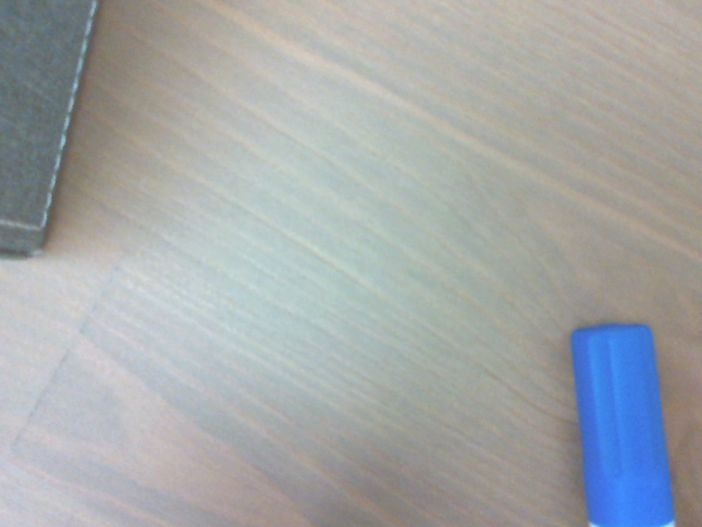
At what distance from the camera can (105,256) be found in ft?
0.498

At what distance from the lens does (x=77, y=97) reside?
0.498 feet

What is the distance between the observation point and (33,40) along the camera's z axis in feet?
0.430

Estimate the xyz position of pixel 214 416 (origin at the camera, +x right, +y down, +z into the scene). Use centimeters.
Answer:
(-2.7, 3.0, 15.2)

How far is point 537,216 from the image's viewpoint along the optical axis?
6.04 inches

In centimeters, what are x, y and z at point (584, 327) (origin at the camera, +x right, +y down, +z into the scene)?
(4.7, 1.3, 15.3)

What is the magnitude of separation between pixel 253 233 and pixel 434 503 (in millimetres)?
65

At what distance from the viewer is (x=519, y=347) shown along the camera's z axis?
0.502 feet

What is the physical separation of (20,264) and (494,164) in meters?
0.095

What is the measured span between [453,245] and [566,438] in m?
0.045

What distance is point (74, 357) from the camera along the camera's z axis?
152 mm

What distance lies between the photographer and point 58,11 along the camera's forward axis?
136 mm

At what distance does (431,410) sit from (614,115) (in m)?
0.070

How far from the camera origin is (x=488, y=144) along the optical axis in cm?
15.3

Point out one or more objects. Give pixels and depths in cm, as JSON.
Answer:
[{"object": "blue cap", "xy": [621, 440], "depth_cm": 13.7}]
